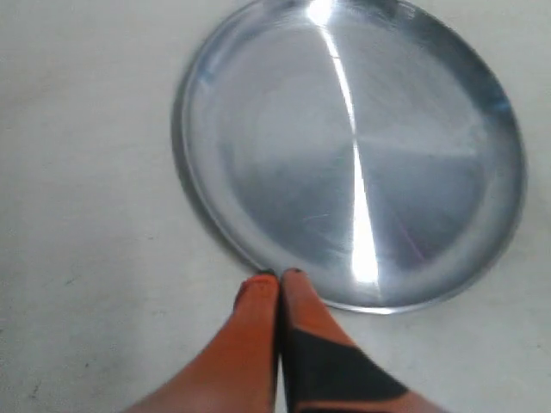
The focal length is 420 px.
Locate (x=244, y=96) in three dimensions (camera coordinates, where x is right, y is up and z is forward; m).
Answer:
(-0.020, 0.065, 0.304)

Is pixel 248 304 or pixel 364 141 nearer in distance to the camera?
pixel 248 304

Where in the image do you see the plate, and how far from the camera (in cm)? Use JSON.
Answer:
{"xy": [284, 155], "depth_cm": 29.6}

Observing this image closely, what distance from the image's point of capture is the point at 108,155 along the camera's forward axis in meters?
0.278

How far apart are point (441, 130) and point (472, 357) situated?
0.160 meters

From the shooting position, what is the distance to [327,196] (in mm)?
293

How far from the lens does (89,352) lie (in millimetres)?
240

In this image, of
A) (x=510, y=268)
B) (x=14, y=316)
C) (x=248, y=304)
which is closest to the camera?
(x=248, y=304)

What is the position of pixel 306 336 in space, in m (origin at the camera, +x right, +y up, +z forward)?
(0.006, -0.028, 0.081)

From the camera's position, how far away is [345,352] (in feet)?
0.248

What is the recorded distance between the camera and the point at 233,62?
30.8 centimetres

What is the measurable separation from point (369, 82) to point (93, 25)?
8.15 inches

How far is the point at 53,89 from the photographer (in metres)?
0.286

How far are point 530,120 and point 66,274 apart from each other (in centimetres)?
35.5

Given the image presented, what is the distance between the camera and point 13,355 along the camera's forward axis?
0.767ft

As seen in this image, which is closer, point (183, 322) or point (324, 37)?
point (183, 322)

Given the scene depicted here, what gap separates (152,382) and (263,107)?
190mm

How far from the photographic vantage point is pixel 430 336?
274mm
